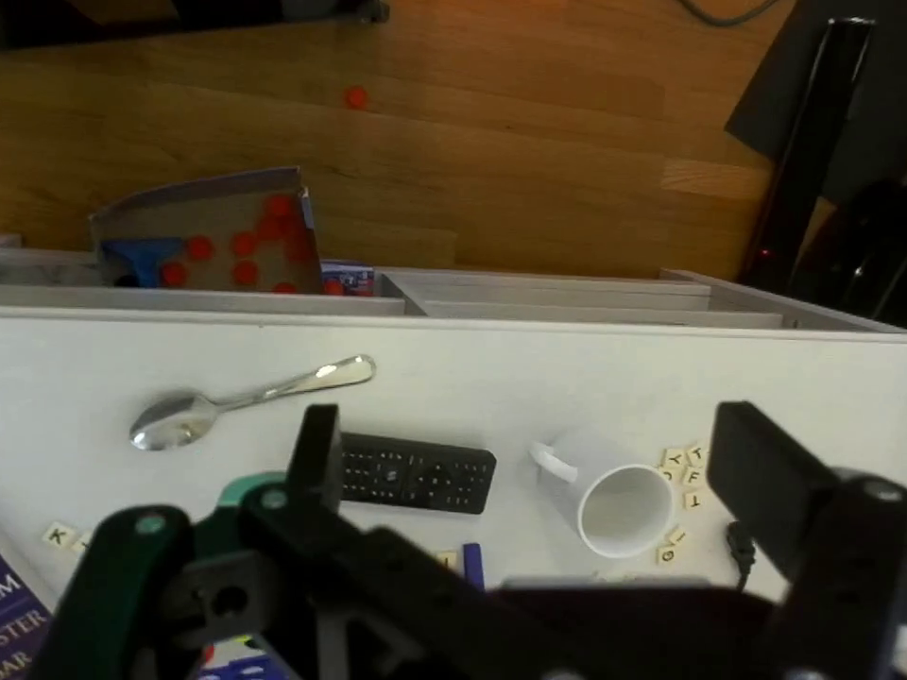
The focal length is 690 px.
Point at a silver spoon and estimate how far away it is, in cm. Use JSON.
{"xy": [253, 397], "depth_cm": 55.1}
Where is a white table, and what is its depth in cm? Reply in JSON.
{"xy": [546, 378], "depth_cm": 59.8}
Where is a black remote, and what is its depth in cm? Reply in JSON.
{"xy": [419, 472], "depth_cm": 57.4}
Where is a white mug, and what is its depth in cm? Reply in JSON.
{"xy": [626, 511], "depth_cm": 58.7}
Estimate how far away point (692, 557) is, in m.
0.68
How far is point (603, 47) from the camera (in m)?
1.15
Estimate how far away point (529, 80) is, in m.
1.15
